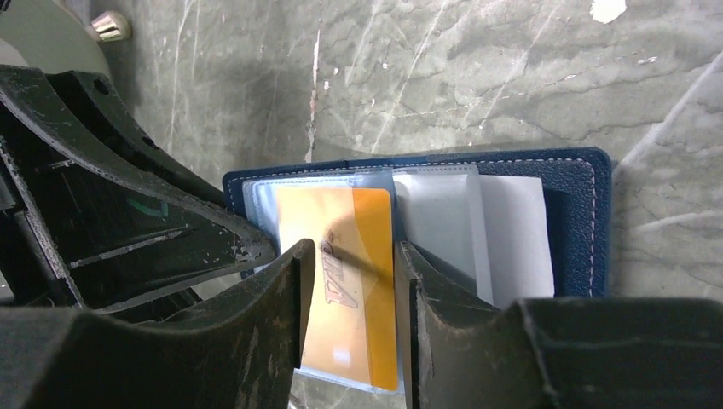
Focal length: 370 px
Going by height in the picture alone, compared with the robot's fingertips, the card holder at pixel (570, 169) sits higher.
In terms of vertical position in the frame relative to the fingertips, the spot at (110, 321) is further down.
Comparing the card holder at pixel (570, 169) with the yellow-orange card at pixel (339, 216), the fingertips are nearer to the yellow-orange card.
